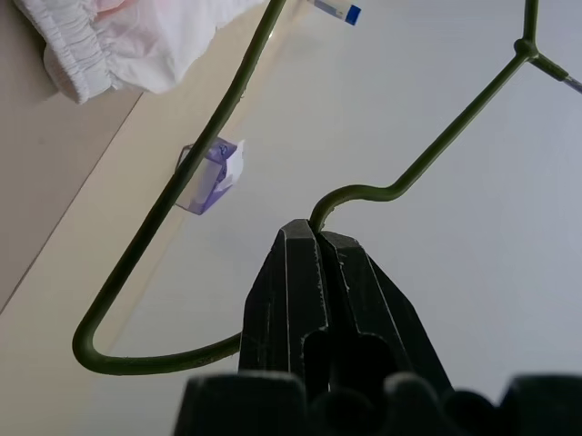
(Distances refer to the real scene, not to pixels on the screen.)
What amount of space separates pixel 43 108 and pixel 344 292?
0.780ft

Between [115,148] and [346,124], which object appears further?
[346,124]

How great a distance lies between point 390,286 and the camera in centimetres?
6.9

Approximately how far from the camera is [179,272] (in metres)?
0.659

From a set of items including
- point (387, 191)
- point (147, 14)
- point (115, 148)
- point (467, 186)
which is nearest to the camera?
point (387, 191)

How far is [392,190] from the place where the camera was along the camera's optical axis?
10.7cm

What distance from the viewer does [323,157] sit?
72.4 cm

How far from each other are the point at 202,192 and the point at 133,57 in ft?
0.990

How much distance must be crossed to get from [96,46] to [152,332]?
543 millimetres

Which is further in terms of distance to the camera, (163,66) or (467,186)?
(467,186)

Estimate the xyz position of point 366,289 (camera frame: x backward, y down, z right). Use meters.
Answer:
(-0.067, 0.013, 0.014)

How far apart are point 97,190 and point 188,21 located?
0.554 feet

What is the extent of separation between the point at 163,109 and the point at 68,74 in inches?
6.83

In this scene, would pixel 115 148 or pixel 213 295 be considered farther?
pixel 213 295

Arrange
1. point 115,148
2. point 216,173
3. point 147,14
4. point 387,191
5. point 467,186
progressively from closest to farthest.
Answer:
point 387,191 < point 147,14 < point 115,148 < point 216,173 < point 467,186

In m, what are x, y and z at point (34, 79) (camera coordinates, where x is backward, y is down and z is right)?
(-0.202, -0.079, -0.147)

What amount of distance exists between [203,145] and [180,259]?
1.916ft

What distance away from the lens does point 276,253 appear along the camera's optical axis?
76 mm

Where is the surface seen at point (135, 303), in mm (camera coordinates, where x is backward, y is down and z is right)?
(-631, 155, -274)

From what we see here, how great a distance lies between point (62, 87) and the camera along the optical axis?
0.217m

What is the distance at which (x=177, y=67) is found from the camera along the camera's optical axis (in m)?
0.279

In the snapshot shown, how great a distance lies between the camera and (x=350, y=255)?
0.074 metres

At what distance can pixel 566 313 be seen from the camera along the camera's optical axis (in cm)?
69.9
